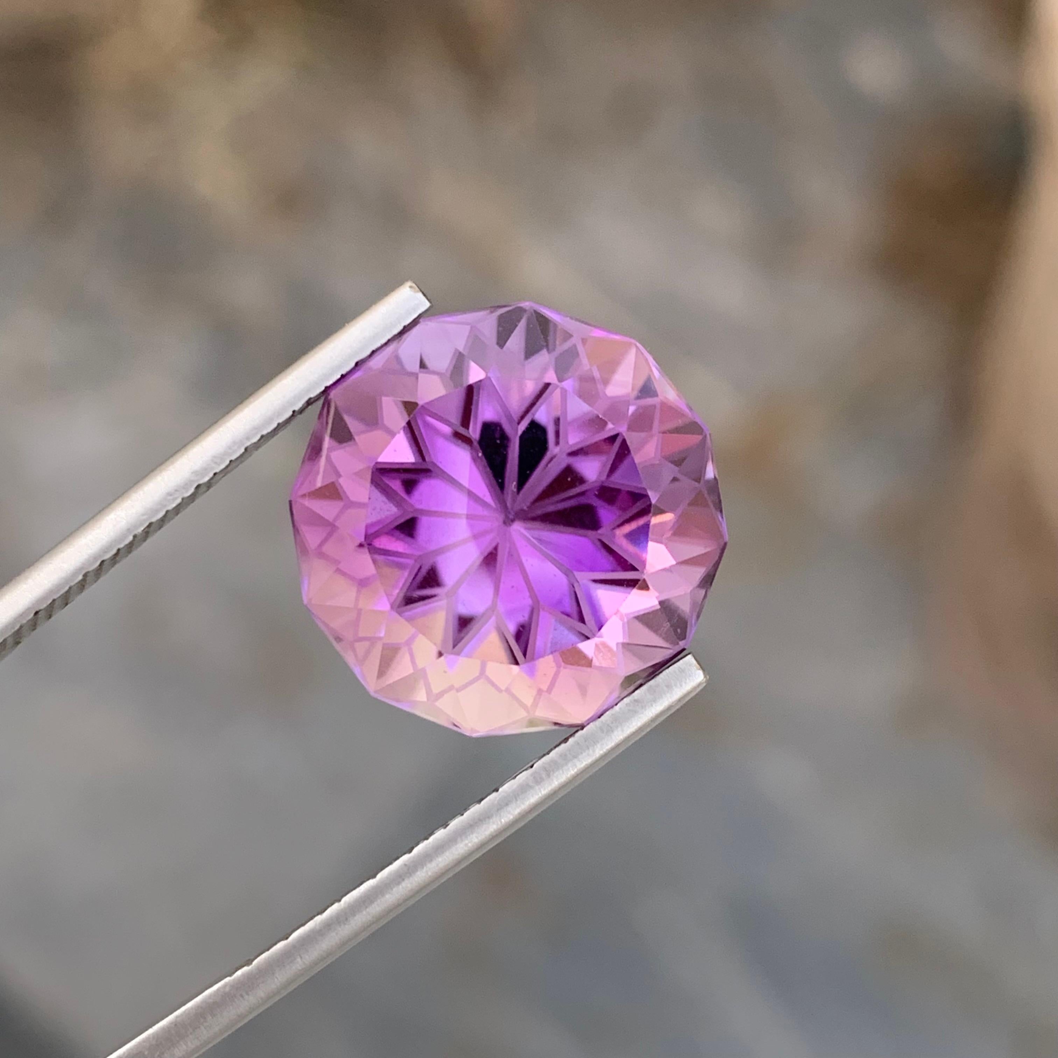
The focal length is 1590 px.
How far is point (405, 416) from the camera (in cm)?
5.8
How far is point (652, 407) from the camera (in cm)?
5.9
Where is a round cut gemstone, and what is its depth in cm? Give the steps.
Pixel: (507, 519)
Opposite edges: (304, 576), (710, 465)
Apparent size = sqrt((710 - 304)**2 + (576 - 465)**2) = 421 px
Actual size ~ 1.5 cm
Depth = focal length * actual size / apparent size = 1590 * 1.5 / 421 = 5.7 cm
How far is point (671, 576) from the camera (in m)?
0.059
